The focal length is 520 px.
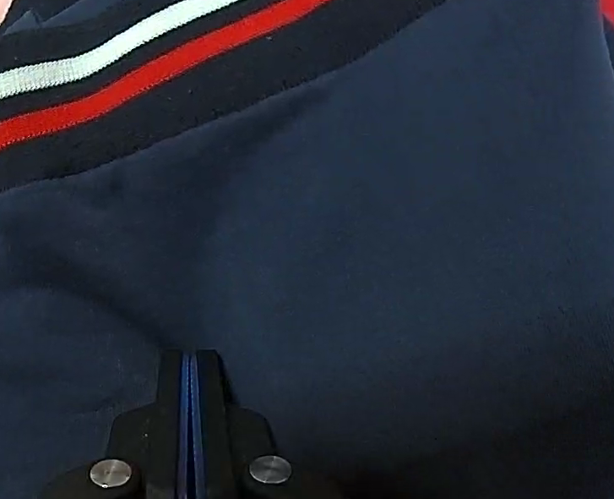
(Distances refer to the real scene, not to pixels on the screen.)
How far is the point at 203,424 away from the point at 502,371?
0.062m

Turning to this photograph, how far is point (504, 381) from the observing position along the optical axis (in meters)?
0.102

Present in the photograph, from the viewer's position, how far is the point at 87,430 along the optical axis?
11.6cm

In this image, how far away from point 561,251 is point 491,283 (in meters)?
0.018

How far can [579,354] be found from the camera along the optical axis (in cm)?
10.0

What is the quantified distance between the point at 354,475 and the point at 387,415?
0.015m

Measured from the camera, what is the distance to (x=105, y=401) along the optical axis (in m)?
0.119

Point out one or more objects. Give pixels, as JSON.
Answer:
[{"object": "navy sweater", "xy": [377, 204]}]

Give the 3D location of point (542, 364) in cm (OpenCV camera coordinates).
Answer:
(5.1, 2.4, 10.1)

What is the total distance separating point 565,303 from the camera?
10.2 centimetres

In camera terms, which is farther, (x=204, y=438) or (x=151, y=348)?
(x=151, y=348)

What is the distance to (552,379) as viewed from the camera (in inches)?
3.94

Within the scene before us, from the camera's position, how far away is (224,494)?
7.6 centimetres

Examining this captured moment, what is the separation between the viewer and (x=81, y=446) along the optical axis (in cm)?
11.4

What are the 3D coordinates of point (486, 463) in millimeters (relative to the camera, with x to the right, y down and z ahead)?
(41, 45, 101)

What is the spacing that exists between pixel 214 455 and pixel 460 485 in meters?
0.055

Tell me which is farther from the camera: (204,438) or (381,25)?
(381,25)
